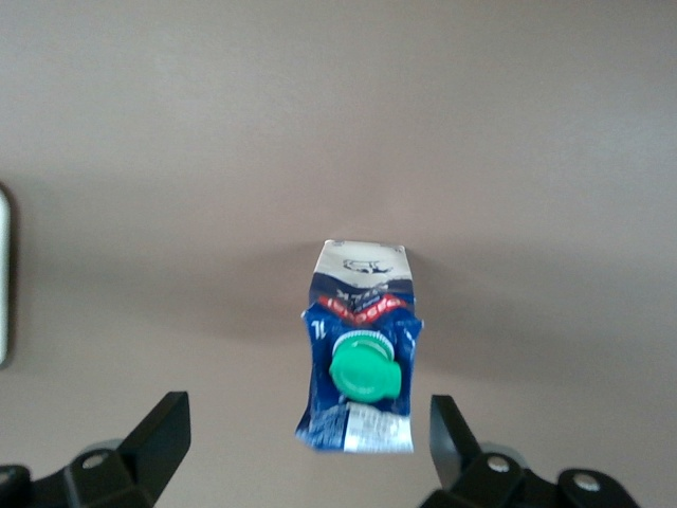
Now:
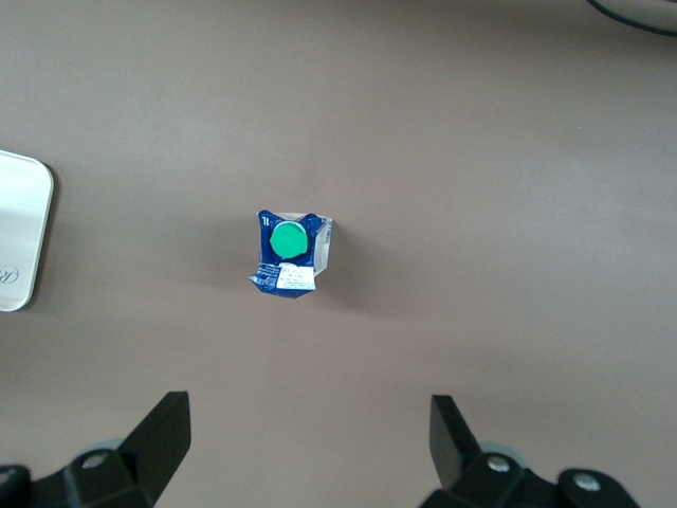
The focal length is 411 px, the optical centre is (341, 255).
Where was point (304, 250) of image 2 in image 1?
[394, 392]
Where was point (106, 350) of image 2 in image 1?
[109, 417]
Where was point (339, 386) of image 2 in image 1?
[413, 464]
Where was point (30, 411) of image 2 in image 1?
hidden
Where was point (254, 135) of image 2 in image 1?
[284, 125]
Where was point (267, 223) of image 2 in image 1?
[321, 334]
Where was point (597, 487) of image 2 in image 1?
on the gripper
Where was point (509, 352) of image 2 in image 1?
[659, 428]
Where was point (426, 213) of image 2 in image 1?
[549, 235]
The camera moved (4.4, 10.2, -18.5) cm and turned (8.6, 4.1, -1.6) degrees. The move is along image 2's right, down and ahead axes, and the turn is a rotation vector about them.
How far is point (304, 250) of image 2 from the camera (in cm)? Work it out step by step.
Same point in image 1: (394, 392)
Lens distortion: small
With the camera's turn undone = (394, 392) rotated by (-8.6, -4.1, 1.6) degrees = (362, 465)
Shift in y = 465 − 250 = 215 px
Pixels from centre = 465 − 255 = 210 px
Depth = (focal length × move down − pixels from centre × move ahead) ÷ shift = (411 × 10.2 − 210 × (-18.5)) ÷ 215 = (4192.2 − (-3885)) ÷ 215 = 8077.2 ÷ 215 = 37.6 cm
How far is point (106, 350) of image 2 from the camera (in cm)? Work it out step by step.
Same point in image 1: (109, 417)
Lens distortion: small
With the camera's turn undone = (109, 417) rotated by (-8.6, -4.1, 1.6) degrees = (42, 495)
Shift in y = 495 − 350 = 145 px
Pixels from centre = 495 − 255 = 240 px
Depth = (focal length × move down − pixels from centre × move ahead) ÷ shift = (411 × 10.2 − 240 × (-18.5)) ÷ 145 = (4192.2 − (-4440)) ÷ 145 = 8632.2 ÷ 145 = 59.5 cm
